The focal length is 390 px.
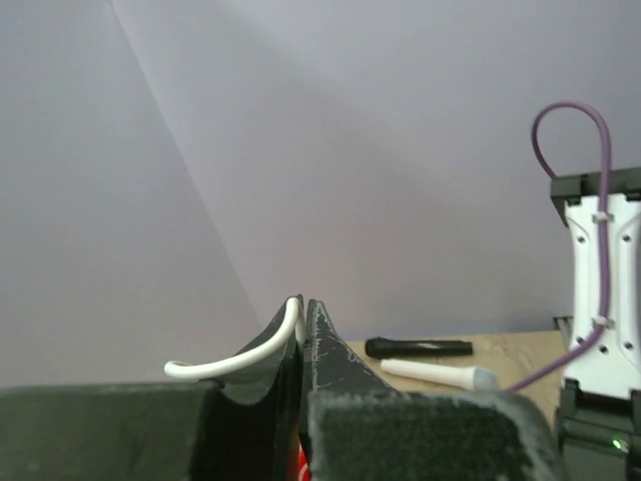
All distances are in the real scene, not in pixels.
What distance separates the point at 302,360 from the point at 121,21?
1.01m

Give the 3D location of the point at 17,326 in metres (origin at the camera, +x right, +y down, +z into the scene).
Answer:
(-0.474, 0.126, 0.591)

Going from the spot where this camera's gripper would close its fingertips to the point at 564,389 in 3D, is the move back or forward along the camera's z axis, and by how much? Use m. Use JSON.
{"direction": "forward", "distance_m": 0.193}

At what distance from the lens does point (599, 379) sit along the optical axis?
32.8cm

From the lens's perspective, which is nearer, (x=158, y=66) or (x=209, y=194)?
(x=158, y=66)

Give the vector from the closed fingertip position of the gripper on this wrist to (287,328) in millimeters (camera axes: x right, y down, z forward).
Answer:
(-3, -1, -39)

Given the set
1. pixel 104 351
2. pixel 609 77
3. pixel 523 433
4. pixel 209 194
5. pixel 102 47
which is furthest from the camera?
pixel 209 194

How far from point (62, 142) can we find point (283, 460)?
0.81 metres

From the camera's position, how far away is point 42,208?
0.65 meters

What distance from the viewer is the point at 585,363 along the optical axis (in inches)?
13.20

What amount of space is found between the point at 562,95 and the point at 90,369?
925 mm

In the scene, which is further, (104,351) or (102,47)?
(102,47)

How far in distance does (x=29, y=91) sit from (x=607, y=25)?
3.049 feet

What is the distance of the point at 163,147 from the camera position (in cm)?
91.1

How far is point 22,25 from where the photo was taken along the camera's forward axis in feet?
2.19

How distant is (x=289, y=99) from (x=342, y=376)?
0.79 metres

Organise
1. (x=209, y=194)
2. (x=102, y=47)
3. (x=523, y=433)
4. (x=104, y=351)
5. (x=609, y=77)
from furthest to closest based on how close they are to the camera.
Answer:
(x=209, y=194)
(x=102, y=47)
(x=104, y=351)
(x=609, y=77)
(x=523, y=433)

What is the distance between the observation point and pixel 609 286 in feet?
1.10

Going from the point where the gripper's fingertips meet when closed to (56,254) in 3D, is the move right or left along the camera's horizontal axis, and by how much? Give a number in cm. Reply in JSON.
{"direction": "left", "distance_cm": 45.2}

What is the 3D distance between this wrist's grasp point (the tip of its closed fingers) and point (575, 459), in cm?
30.3

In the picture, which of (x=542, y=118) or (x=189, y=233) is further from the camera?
(x=189, y=233)

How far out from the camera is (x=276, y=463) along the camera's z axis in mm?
62

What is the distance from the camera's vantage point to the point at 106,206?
2.474ft

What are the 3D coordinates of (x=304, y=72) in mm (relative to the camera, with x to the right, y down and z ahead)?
(-43, -332, 757)

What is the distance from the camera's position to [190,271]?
0.92 metres

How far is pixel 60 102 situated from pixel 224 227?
1.424 feet

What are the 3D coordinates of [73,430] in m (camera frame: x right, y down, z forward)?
(-0.021, 0.015, 0.031)
